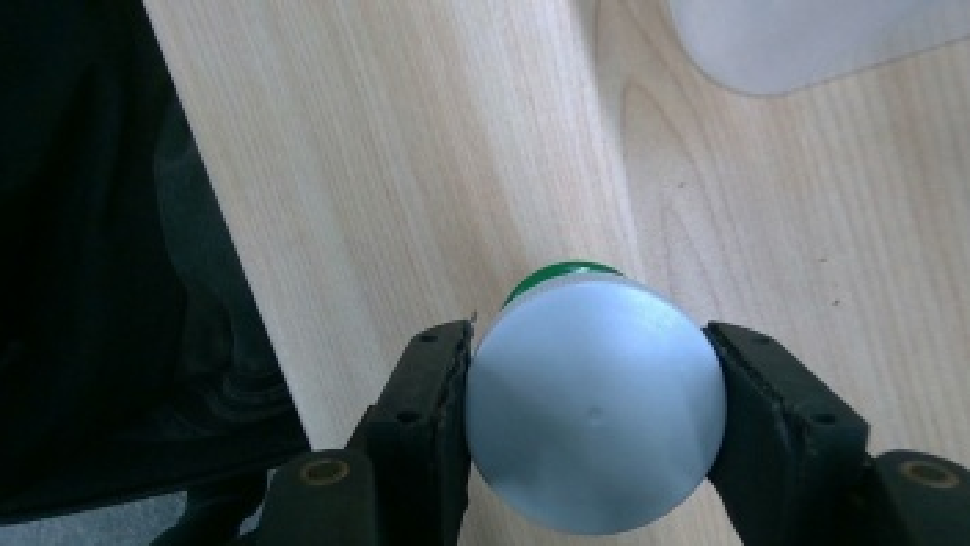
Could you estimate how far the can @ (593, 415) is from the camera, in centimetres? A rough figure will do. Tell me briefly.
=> From the viewpoint of this photo, the can @ (593, 415) is 8 cm away.
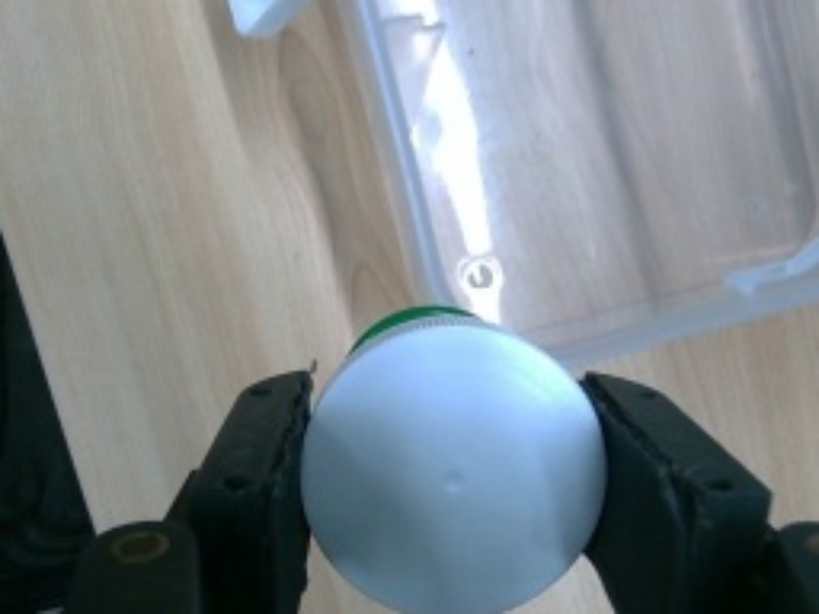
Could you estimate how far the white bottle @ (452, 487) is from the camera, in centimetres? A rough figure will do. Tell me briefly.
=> From the viewpoint of this photo, the white bottle @ (452, 487) is 8 cm away.
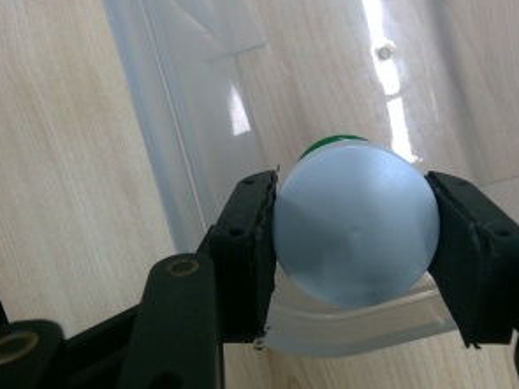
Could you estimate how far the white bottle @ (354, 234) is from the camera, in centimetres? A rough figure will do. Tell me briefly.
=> From the viewpoint of this photo, the white bottle @ (354, 234) is 8 cm away.
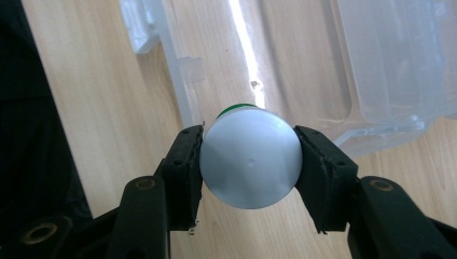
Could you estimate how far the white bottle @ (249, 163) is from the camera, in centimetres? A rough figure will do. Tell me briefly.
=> From the viewpoint of this photo, the white bottle @ (249, 163) is 8 cm away.
